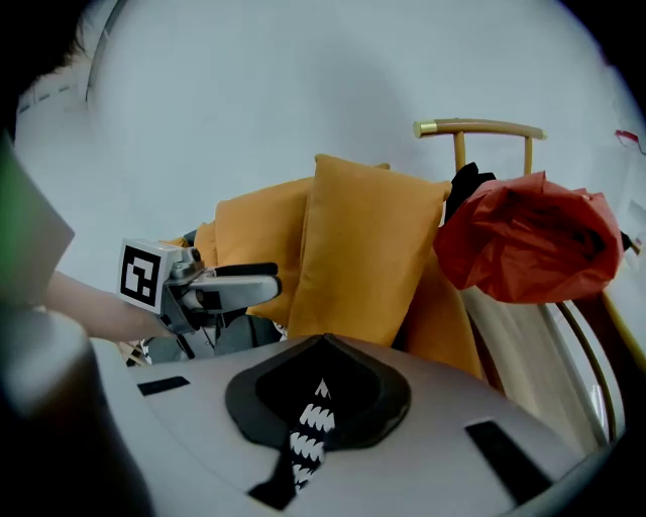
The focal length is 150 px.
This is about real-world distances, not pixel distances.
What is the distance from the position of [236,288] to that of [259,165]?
1.314 ft

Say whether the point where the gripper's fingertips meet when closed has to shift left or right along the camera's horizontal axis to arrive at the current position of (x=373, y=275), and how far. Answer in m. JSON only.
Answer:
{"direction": "right", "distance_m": 0.061}

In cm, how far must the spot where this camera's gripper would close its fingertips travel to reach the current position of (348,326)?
8.0

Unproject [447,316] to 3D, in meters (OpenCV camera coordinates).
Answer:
(0.173, 0.081, 0.171)

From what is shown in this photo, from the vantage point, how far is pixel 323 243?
17.7 cm

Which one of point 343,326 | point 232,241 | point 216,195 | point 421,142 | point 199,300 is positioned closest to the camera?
point 199,300

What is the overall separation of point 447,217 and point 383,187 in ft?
0.52

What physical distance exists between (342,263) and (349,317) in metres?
0.07

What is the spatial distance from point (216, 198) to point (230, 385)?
65.3 cm

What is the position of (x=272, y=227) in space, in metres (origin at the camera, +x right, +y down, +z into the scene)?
(-0.109, -0.065, 0.308)

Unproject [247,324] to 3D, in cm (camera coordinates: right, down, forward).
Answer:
(-24.0, 20.9, 42.9)

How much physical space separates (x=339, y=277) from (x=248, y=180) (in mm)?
445

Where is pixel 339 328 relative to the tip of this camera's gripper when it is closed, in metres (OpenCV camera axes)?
(0.026, 0.032, 0.068)

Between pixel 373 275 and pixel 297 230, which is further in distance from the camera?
pixel 297 230

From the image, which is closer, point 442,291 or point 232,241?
point 442,291

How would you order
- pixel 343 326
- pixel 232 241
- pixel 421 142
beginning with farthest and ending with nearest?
pixel 232 241 > pixel 421 142 > pixel 343 326

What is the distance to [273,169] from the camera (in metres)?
0.39

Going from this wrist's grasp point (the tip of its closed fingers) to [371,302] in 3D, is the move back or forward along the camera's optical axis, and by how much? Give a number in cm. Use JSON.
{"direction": "forward", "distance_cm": 5.7}

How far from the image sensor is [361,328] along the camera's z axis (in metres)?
0.17

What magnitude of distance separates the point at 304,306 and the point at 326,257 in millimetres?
71

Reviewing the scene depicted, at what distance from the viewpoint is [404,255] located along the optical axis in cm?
15.2

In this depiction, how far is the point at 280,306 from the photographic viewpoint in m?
0.33

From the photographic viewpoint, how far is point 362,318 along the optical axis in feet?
0.55

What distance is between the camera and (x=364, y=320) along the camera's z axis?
16.7 centimetres

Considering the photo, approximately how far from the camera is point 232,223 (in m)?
0.37

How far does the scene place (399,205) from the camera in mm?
150

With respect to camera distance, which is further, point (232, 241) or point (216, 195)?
point (216, 195)
